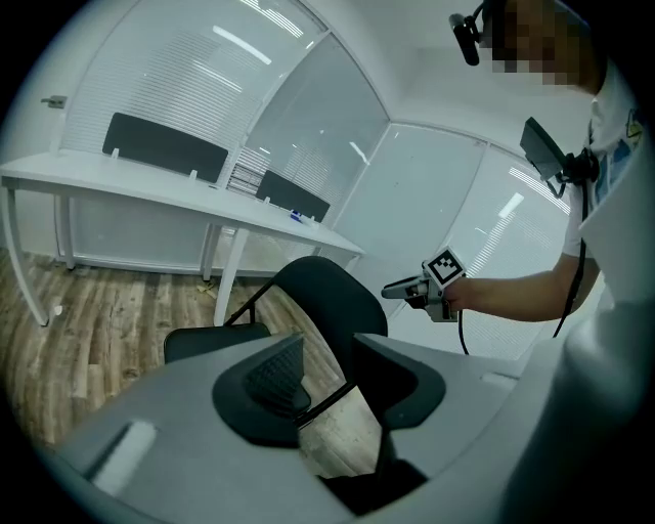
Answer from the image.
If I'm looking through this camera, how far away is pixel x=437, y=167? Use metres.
Estimated at 1.127 metres.
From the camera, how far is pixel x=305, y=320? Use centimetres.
Somewhere near 131.4 centimetres.
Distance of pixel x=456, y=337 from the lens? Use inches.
Pixel x=456, y=337 sits about 37.6 inches away.
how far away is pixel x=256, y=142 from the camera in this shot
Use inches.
Estimated at 34.3 inches.
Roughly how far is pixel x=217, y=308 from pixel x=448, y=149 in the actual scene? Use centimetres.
My estimate is 225.5 centimetres.
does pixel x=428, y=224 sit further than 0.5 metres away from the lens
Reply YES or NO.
YES
